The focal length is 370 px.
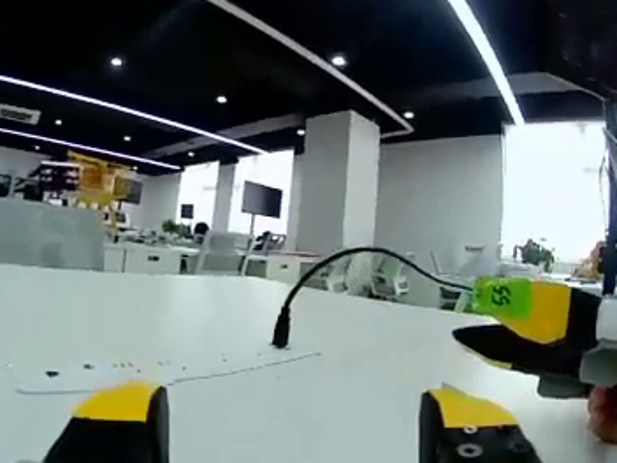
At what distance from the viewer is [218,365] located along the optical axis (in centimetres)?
30.9

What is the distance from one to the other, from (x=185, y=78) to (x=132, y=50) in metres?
0.815

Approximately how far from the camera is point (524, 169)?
13.658ft

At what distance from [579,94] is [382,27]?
8.312 ft

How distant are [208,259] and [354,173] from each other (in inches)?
94.69

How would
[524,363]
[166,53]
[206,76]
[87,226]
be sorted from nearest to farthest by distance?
1. [524,363]
2. [87,226]
3. [166,53]
4. [206,76]

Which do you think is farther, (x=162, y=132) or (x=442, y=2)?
(x=162, y=132)

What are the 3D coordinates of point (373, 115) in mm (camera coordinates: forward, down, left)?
(4852, -1578, -906)

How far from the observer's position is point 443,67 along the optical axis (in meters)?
3.480

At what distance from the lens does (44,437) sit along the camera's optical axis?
0.133 metres

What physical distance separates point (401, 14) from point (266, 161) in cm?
382.8

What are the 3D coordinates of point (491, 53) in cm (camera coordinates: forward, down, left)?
(255.6, -144.8, -155.0)

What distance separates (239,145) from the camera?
19.376ft

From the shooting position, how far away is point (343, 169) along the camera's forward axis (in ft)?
14.173

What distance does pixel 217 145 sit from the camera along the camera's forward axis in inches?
232.27

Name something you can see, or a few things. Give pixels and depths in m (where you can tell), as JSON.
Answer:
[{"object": "flat white power strip", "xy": [157, 368], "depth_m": 0.272}, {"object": "dark monitor", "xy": [614, 44]}, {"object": "black data cable", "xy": [282, 328]}]

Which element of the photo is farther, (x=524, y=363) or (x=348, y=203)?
(x=348, y=203)

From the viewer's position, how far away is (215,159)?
6.219 m
